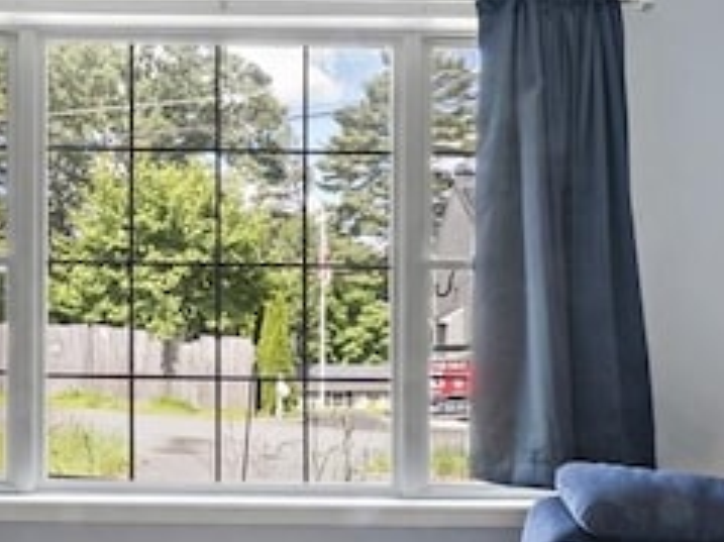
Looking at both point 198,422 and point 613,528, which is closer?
point 613,528

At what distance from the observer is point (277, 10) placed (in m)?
3.25

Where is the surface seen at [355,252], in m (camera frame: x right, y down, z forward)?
(-0.03, -0.06, 3.43)

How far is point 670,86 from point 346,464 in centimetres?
161

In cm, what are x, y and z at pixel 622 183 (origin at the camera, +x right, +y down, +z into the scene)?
(77, -26, 327)

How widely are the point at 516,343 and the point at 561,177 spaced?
53 centimetres

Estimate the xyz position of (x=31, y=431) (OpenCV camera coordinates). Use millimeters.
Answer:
(-1080, 525, 3195)

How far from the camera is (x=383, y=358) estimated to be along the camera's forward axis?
11.2 ft

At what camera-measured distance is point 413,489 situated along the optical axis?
11.1 ft

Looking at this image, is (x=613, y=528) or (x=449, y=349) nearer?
(x=613, y=528)

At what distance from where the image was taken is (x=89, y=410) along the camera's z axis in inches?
129

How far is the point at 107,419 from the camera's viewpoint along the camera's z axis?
129 inches

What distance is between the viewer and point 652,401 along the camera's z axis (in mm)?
3358

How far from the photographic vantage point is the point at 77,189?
3.29m

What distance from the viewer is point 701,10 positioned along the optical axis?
11.5ft

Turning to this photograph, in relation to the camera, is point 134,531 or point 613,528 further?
point 134,531

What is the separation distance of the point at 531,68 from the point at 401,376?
105cm

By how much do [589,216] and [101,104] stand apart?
1587 millimetres

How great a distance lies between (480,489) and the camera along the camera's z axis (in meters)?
3.45

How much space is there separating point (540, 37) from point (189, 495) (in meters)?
1.82

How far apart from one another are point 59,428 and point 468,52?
184 cm
